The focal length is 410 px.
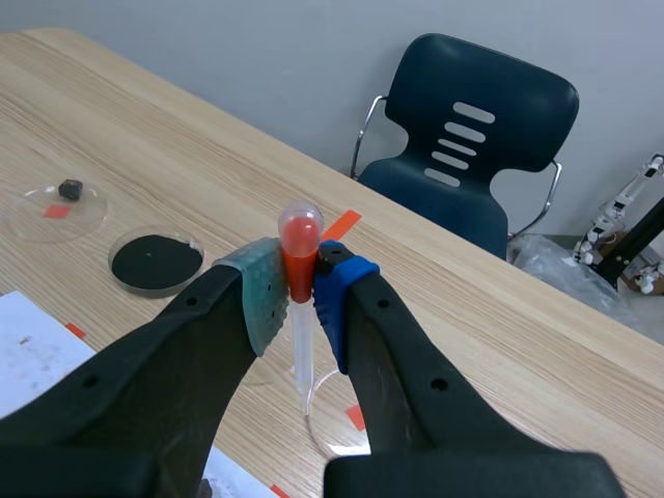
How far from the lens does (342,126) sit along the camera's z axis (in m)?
1.212

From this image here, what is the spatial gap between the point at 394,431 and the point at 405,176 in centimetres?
112.8

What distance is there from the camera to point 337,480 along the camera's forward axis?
4.2 cm

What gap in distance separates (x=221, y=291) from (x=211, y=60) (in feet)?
3.661

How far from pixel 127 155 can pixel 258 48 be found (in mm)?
653

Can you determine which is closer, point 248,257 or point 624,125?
point 248,257

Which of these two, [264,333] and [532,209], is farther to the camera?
[532,209]

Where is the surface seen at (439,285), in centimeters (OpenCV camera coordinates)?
(11.9, 4.6, 47.9)

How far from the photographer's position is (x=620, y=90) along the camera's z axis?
1234 millimetres

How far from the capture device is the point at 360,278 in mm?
97

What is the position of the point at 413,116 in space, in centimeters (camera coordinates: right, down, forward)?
(19.8, -34.4, 107.1)

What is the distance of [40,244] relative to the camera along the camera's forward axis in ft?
1.292

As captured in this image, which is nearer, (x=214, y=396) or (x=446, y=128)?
(x=214, y=396)

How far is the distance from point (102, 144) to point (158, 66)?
0.637 meters

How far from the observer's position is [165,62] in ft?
3.395

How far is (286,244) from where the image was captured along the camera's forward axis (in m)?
0.105

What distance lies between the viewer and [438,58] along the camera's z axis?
0.984 m
